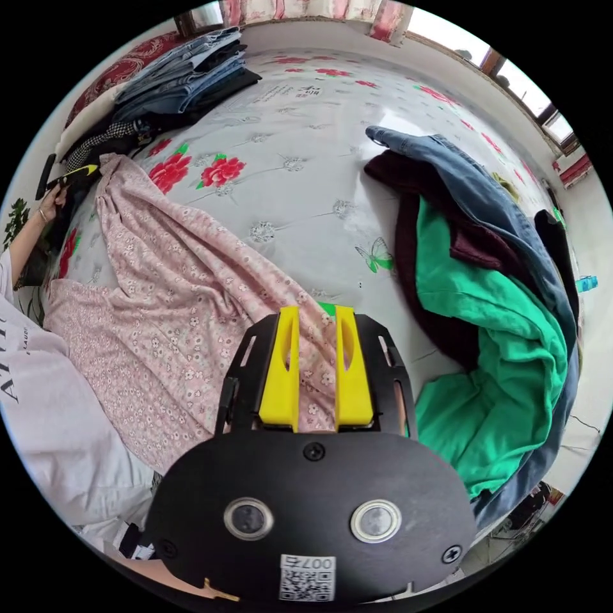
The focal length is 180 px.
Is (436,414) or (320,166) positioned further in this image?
(320,166)

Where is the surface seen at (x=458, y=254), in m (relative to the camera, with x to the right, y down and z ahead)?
(0.174, -0.061, 0.158)

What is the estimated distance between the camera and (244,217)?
0.801ft

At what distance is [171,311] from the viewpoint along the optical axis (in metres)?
0.229

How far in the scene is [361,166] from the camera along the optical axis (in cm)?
25.7

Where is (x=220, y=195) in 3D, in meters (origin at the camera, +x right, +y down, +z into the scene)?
(-0.145, -0.188, 0.251)

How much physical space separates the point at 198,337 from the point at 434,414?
13.91 inches

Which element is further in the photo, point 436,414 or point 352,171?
point 352,171

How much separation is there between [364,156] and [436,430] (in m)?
0.469

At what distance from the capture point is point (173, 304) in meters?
0.230

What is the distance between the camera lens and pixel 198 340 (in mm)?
225

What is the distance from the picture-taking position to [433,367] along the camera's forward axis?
0.213m

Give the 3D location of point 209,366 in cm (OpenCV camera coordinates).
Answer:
(-13.4, 8.2, 21.9)

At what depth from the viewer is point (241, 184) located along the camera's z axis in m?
0.253

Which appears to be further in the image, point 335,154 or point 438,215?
point 335,154

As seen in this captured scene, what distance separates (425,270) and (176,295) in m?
0.351

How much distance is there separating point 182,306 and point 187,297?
1.7cm

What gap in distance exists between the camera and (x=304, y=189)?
250 millimetres

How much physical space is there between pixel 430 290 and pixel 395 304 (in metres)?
0.051

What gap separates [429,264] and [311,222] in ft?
0.558

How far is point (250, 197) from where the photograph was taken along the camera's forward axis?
24.9 cm
